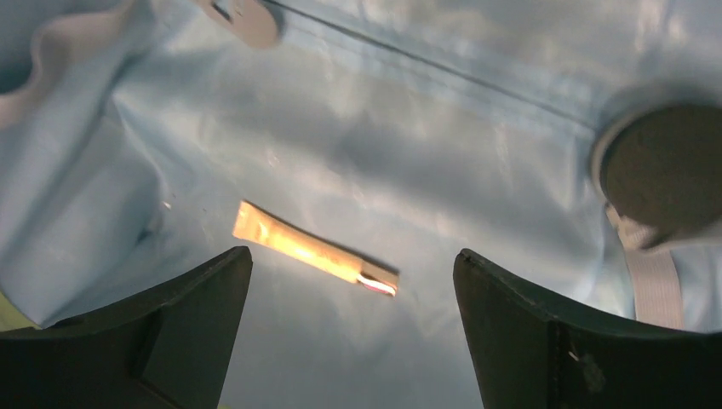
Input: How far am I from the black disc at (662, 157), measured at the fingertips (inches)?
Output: 6.2
